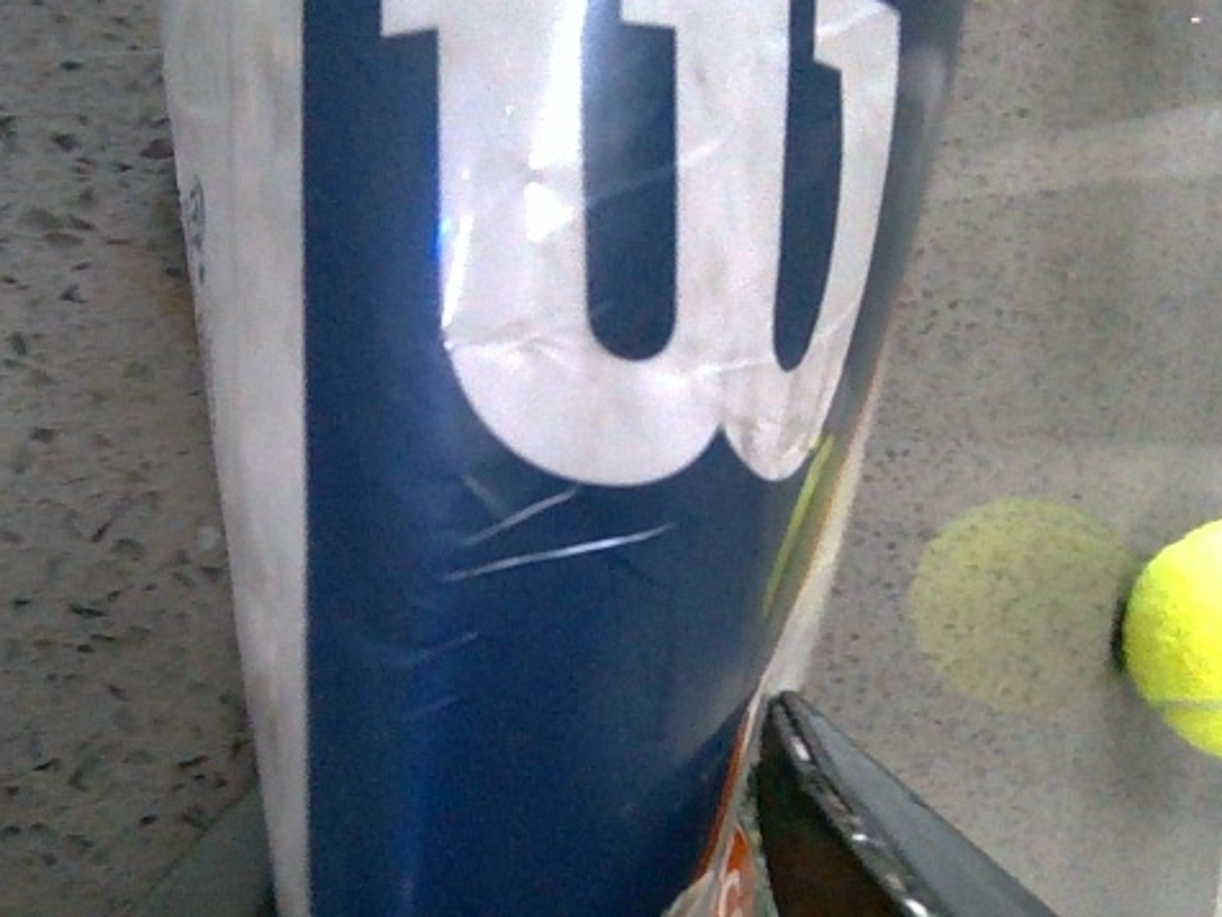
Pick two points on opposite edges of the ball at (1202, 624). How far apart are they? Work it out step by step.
True size ≈ 5.9 cm
Edges: (1202, 527), (1202, 748)
Size in the image = 748 - 527 = 221 px
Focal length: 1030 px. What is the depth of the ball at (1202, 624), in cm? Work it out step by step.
Distance from the camera = focal length · true size / size in the image = 1030 · 5.9 / 221 = 27.5 cm
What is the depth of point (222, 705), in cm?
11.7
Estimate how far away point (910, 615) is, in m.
0.215
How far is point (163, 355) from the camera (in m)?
0.110
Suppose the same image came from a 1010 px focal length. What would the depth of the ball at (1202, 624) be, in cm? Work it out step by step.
Distance from the camera = focal length · true size / size in the image = 1010 · 5.9 / 221 = 27.0 cm
